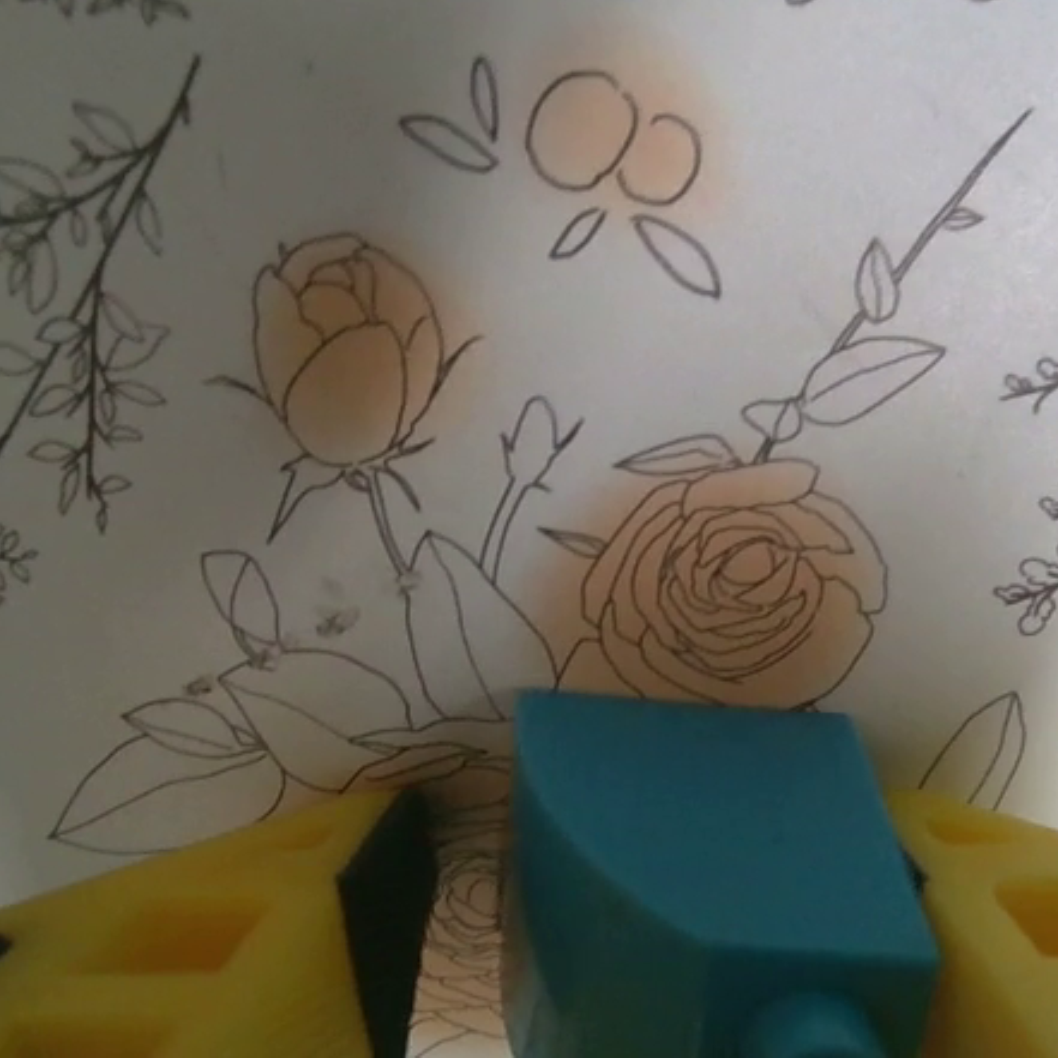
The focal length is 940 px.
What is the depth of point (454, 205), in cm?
7.3
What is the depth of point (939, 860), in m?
0.072
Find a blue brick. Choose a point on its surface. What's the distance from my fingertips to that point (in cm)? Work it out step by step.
Where the fingertips would meet: at (630, 825), depth: about 9.4 cm
Blue brick: at (701, 855), depth: about 6.9 cm
Forward = object depth - fingertip depth = 6.9 - 9.4 = -2.5 cm
Right of the fingertips: about 0.5 cm
Down from the fingertips: about -0.7 cm
Straight-line distance = sqrt(forward^2 + right^2 + down^2) = sqrt((-2.5)^2 + 0.5^2 + (-0.7)^2) = 2.6 cm
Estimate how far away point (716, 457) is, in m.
0.079
